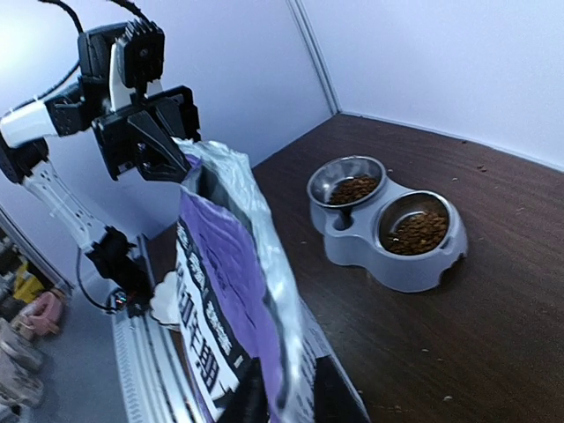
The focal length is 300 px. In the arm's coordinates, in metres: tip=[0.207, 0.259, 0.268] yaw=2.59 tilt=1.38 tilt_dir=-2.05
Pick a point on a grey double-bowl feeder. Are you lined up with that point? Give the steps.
Grey double-bowl feeder: at (355, 228)
Where the gripper would land, going straight down: below the picture
Error right in the picture ≈ 0.031 m
Error up in the picture ≈ 0.289 m
Picture right, in the arm's axes = (cos(yaw), sin(yaw)) = (cos(2.59), sin(2.59)) = (-0.852, 0.524)
Picture up, in the arm's axes = (-sin(yaw), cos(yaw)) = (-0.524, -0.852)
Move = error right * picture right + error up * picture up = 0.031 * (-0.852, 0.524) + 0.289 * (-0.524, -0.852) = (-0.178, -0.230) m
Target = tip + move = (0.207, 0.259) + (-0.178, -0.230) = (0.029, 0.029) m
Length of the move = sqrt((-0.178)^2 + (-0.230)^2) = 0.291 m
Lined up (within 0.02 m)? 0.291 >= 0.02, so no
